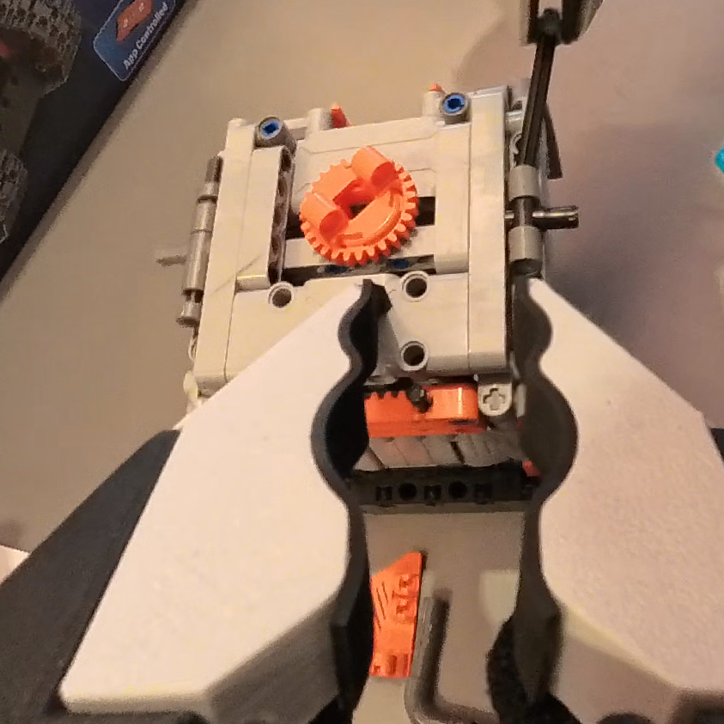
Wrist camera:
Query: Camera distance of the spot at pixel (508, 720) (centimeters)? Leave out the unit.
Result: 20.7
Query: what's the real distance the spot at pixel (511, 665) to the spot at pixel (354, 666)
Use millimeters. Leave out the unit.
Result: 159
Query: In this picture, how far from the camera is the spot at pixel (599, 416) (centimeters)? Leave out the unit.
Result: 9.2
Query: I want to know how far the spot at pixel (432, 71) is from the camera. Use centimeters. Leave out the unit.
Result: 30.6
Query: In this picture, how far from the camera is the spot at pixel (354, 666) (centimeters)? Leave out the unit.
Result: 7.5
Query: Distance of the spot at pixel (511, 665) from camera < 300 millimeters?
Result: yes
